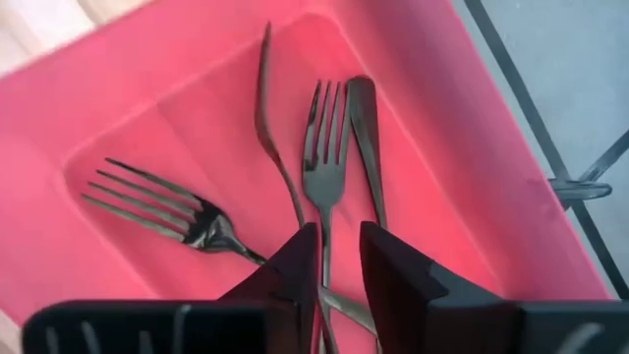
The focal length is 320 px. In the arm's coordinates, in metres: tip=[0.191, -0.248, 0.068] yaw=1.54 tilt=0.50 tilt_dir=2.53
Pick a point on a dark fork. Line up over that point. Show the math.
Dark fork: pixel (189, 219)
Spot straight below the gripper: (292, 218)
Error right in the picture ≈ -0.055 m
Error up in the picture ≈ -0.001 m
Picture right, in the arm's axes = (cos(yaw), sin(yaw)) = (cos(1.54), sin(1.54)) = (0.031, 1.000)
Picture up, in the arm's axes = (-sin(yaw), cos(yaw)) = (-1.000, 0.031)
Move = error right · picture right + error up · picture up = -0.055 · (0.031, 1.000) + (-0.001) · (-1.000, 0.031) = (-0.001, -0.055) m
Target = tip + move = (0.191, -0.248) + (-0.001, -0.055) = (0.190, -0.303) m
Distance to move = √((-0.001)² + (-0.055)²) = 0.055 m
Already lined up (within 0.02 m)? 0.055 ≥ 0.02, so no
